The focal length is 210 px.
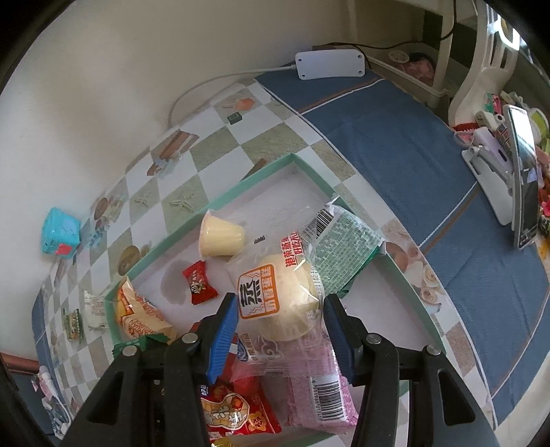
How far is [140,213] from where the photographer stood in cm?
26.4

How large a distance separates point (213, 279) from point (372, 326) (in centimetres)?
15.4

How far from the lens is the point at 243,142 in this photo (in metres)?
0.26

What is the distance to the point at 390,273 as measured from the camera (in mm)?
154

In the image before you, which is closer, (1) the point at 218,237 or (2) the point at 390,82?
(1) the point at 218,237

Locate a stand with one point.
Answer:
(491, 186)

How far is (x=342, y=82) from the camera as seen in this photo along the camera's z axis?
0.27 metres

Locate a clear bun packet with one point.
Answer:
(285, 292)

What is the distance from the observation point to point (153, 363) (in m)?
0.06

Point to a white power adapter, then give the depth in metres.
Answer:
(329, 64), 0.253 metres

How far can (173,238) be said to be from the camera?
20.3 centimetres

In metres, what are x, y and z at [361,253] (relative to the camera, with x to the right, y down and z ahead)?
(0.057, 0.008, 0.138)

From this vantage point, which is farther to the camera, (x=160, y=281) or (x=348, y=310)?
(x=160, y=281)

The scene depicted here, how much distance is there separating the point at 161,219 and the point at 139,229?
46 mm

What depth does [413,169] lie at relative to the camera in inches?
7.60

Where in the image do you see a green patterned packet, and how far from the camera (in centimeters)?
(343,248), 14.3 centimeters

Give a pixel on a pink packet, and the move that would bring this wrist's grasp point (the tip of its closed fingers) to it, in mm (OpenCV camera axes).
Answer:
(315, 388), offset (24, 62, -12)

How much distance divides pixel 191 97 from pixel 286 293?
0.38m

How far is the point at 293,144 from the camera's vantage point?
235mm

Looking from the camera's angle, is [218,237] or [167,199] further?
[167,199]

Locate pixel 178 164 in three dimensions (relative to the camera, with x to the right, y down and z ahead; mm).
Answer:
(-149, -116, 274)

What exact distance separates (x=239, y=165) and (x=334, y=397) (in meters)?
0.25
